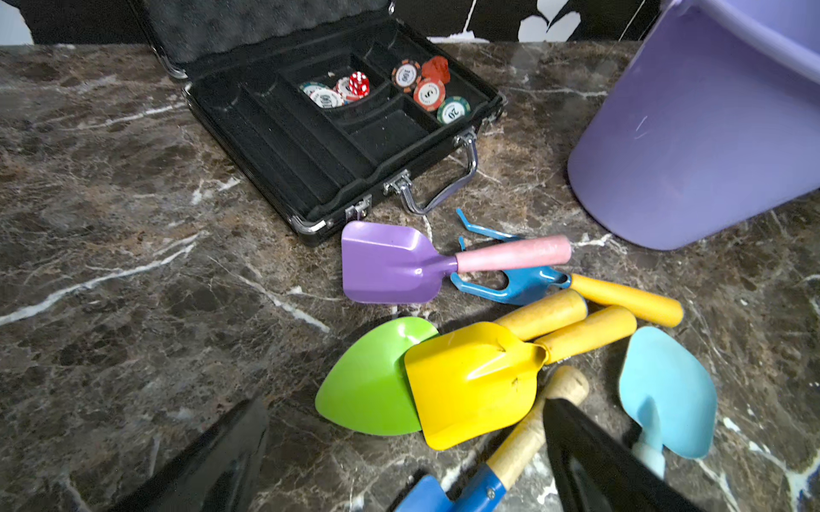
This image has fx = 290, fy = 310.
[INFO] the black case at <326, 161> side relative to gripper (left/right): left
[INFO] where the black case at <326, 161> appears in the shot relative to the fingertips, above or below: above
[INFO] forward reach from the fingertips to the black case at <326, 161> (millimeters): 223
